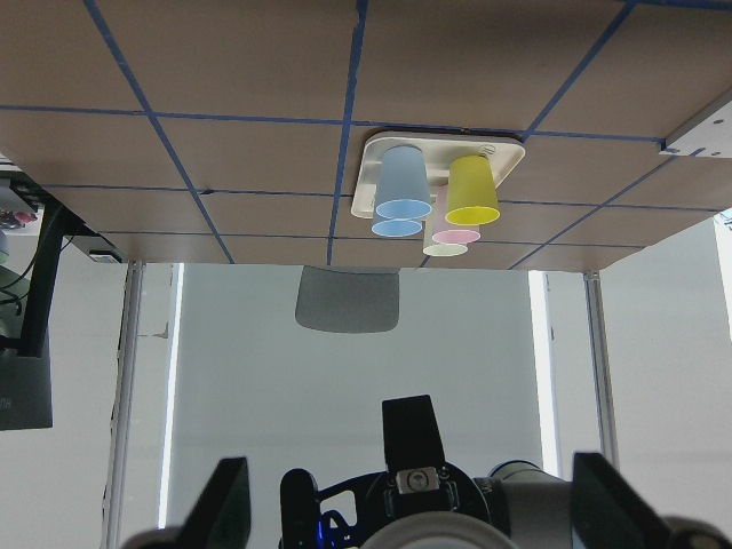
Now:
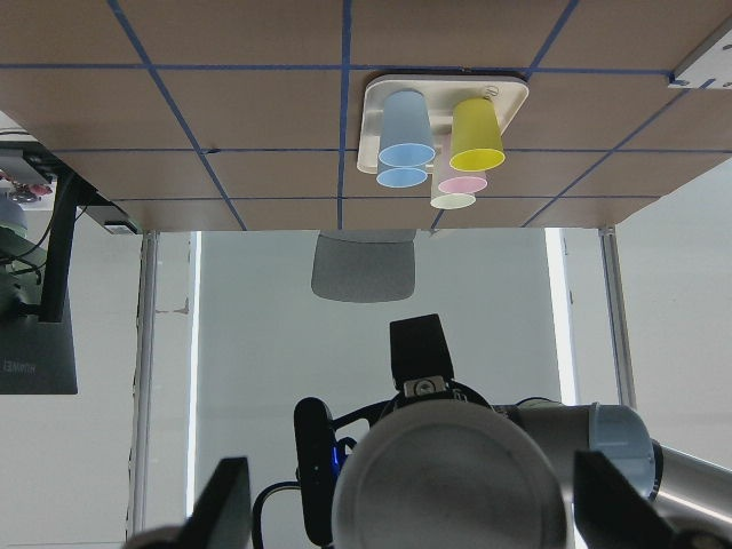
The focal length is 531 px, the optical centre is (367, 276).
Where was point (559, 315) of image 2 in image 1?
[541, 351]
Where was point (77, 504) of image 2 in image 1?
[42, 534]
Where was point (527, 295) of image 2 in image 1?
[510, 330]
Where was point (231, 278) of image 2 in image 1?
[213, 304]
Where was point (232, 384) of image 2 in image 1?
[210, 412]
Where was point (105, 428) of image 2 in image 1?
[76, 454]
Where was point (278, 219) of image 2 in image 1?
[267, 254]
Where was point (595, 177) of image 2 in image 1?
[583, 228]
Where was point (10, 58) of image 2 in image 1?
[8, 101]
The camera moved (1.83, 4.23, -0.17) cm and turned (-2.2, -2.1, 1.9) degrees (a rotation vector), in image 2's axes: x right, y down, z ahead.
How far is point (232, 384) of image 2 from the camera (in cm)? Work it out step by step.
Match in image 1: (210, 412)
Lens distortion: small
Corrected for the turn = (210, 412) rotated by (2.2, 2.1, -1.9) degrees = (236, 394)
Shift in y = 394 - 384 = 10 px
Pixels from centre = 394 - 276 = 118 px
Depth = (focal length × move down - pixels from centre × move ahead) / shift = (531 × 4.23 - 118 × (-0.17)) / 10 = (2246.13 - (-20.06)) / 10 = 2266.19 / 10 = 226.6 cm
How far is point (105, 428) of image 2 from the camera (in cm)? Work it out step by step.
Match in image 1: (76, 454)
Lens distortion: small
Corrected for the turn = (76, 454) rotated by (2.2, 2.1, -1.9) degrees = (110, 437)
Shift in y = 437 - 428 = 9 px, too small to triangulate
Depth by eye ≈ 222.3 cm
